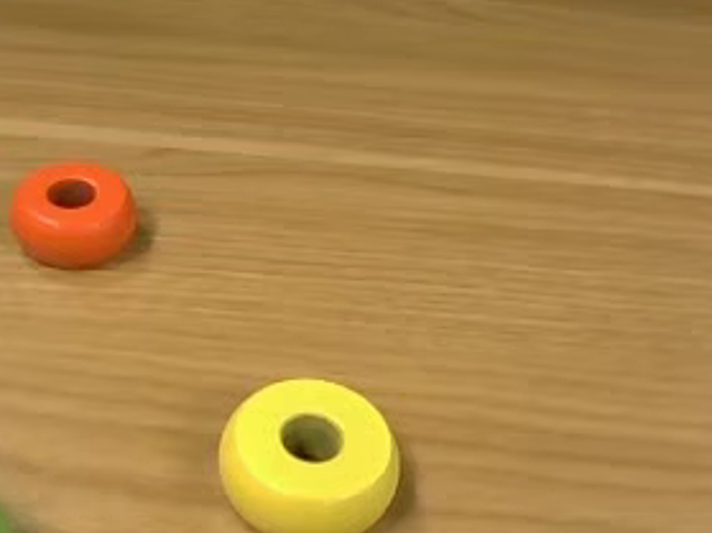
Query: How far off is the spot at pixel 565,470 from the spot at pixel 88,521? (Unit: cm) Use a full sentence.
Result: The segment joining the spot at pixel 88,521 and the spot at pixel 565,470 has a length of 13.9 centimetres.
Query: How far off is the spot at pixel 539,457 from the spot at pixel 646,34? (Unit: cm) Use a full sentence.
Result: The segment joining the spot at pixel 646,34 and the spot at pixel 539,457 has a length of 32.7 centimetres.
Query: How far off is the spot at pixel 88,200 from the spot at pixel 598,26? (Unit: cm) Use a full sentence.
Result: The segment joining the spot at pixel 598,26 and the spot at pixel 88,200 has a length of 32.7 centimetres.
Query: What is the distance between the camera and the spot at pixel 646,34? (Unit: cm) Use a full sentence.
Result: The spot at pixel 646,34 is at a depth of 55.3 centimetres.
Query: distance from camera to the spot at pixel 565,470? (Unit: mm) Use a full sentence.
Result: Seen from the camera, the spot at pixel 565,470 lies at a depth of 302 millimetres.
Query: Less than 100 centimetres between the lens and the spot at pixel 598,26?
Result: yes
